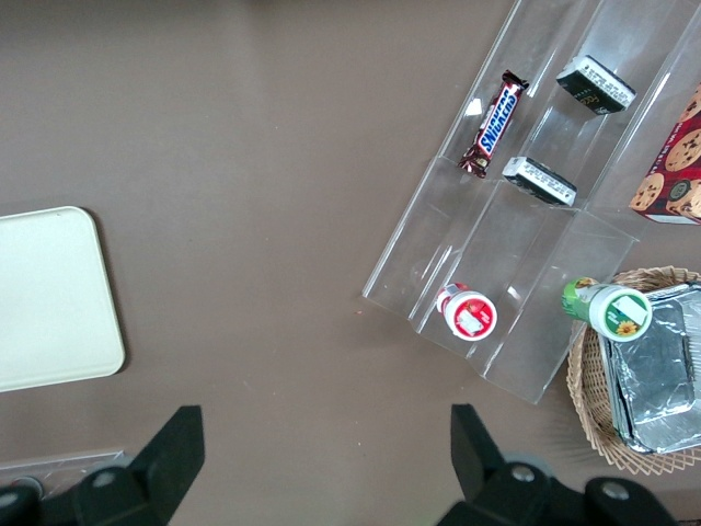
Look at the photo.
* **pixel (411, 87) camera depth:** 58.2 cm
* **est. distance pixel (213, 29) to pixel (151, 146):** 17.4 cm
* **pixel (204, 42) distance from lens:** 57.3 cm
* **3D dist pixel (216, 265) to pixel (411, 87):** 36.1 cm
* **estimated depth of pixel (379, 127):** 58.7 cm
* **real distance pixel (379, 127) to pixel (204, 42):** 25.4 cm
